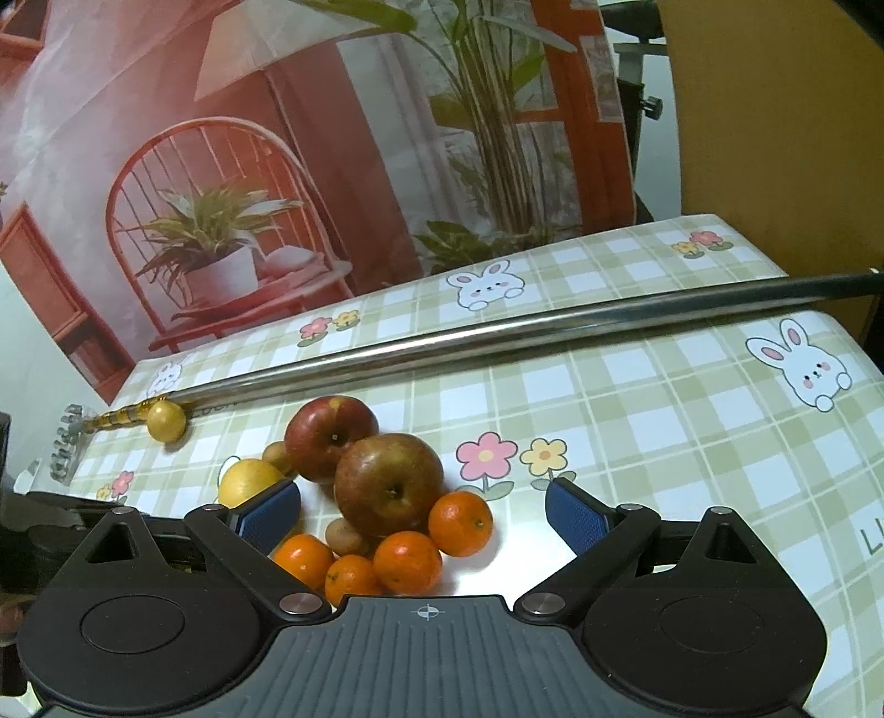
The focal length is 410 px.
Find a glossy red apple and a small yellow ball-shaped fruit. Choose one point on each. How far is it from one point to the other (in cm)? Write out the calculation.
Glossy red apple: pixel (326, 425), depth ≈ 26.8 cm
Small yellow ball-shaped fruit: pixel (167, 420), depth ≈ 37.1 cm
Offset across the image ≈ 20.7 cm
Depth offset = 37.1 - 26.8 = 10.3 cm
Total distance = √(offset across the image² + depth offset²) = √(20.7² + 10.3²) = 23.1 cm
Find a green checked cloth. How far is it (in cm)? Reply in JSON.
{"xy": [762, 417], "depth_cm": 21.6}
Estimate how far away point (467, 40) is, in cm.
42.1
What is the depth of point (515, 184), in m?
0.581
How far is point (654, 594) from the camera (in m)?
0.055
